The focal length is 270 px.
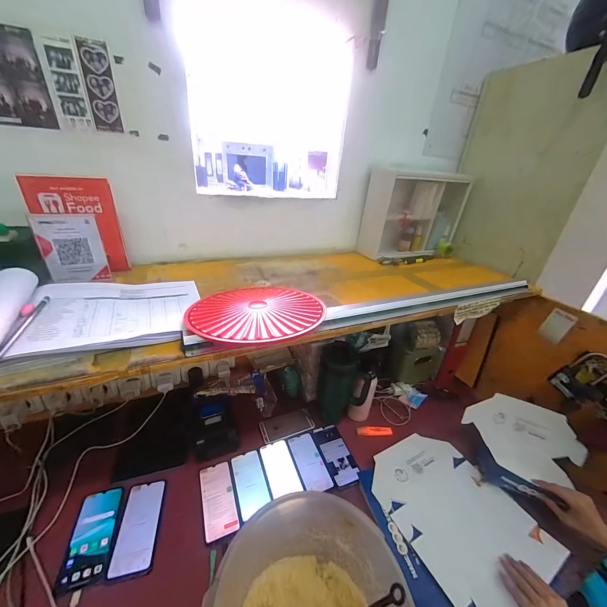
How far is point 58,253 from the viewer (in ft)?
1.76

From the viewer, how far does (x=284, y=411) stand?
85.9 centimetres

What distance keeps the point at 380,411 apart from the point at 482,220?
882mm

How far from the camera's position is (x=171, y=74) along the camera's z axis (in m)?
0.58

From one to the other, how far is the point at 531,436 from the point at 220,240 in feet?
3.33

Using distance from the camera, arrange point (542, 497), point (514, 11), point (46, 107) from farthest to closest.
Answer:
point (514, 11)
point (542, 497)
point (46, 107)

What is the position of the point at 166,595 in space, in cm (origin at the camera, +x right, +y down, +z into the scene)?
(-24.8, 52.9, 48.7)

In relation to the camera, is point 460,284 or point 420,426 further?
point 420,426

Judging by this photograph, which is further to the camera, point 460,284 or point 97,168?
point 460,284

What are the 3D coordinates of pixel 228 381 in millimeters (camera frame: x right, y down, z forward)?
(-219, 227, 782)

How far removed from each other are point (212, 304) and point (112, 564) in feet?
1.74

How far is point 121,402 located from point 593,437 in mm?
1225

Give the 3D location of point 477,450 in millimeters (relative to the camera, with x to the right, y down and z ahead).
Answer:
(464, 393, 719)

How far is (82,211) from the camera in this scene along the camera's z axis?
58.0 centimetres

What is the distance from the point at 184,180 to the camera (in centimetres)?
67.4

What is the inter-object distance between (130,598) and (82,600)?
0.257ft

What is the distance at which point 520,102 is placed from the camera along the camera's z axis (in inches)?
32.68

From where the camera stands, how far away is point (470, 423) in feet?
2.48

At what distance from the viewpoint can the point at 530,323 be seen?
0.84 meters

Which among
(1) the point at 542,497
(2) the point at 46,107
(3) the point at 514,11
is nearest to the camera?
(2) the point at 46,107

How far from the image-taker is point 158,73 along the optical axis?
573 millimetres

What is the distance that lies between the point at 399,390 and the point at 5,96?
3.974ft

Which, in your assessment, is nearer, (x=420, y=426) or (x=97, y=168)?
(x=97, y=168)
